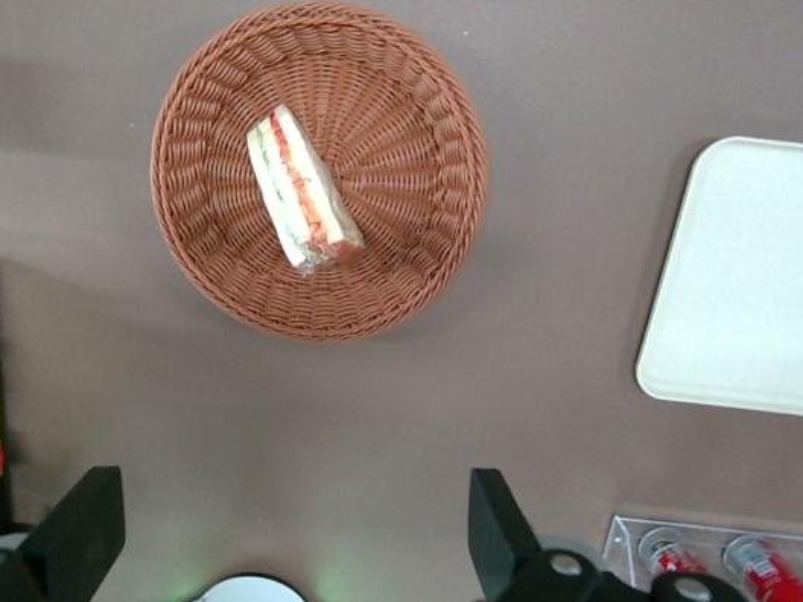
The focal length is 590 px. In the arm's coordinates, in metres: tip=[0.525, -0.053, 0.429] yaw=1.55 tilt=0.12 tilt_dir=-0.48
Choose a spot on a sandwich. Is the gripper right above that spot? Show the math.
Sandwich: at (298, 193)
Spot straight below the gripper: (347, 247)
Gap right in the image ≈ -0.039 m
Gap up in the image ≈ 0.040 m
Image right, in the arm's axes = (cos(yaw), sin(yaw)) = (cos(1.55), sin(1.55)) = (0.021, 1.000)
Image up, in the arm's axes = (-sin(yaw), cos(yaw)) = (-1.000, 0.021)
Move = gap right × image right + gap up × image up = -0.039 × (0.021, 1.000) + 0.040 × (-1.000, 0.021) = (-0.041, -0.038) m
Goal = tip + move = (0.525, -0.053) + (-0.041, -0.038) = (0.484, -0.091) m
Distance to move = √((-0.041)² + (-0.038)²) = 0.056 m
Lined up (within 0.02 m)? 0.056 ≥ 0.02, so no
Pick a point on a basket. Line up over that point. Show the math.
Basket: at (415, 143)
Spot straight below the gripper: (347, 247)
Gap right in the image ≈ 0.058 m
Gap up in the image ≈ 0.075 m
Image right, in the arm's axes = (cos(yaw), sin(yaw)) = (cos(1.55), sin(1.55)) = (0.021, 1.000)
Image up, in the arm's axes = (-sin(yaw), cos(yaw)) = (-1.000, 0.021)
Move = gap right × image right + gap up × image up = 0.058 × (0.021, 1.000) + 0.075 × (-1.000, 0.021) = (-0.074, 0.060) m
Goal = tip + move = (0.525, -0.053) + (-0.074, 0.060) = (0.451, 0.007) m
Distance to move = √((-0.074)² + 0.060²) = 0.095 m
Already lined up (within 0.02 m)? 0.095 ≥ 0.02, so no
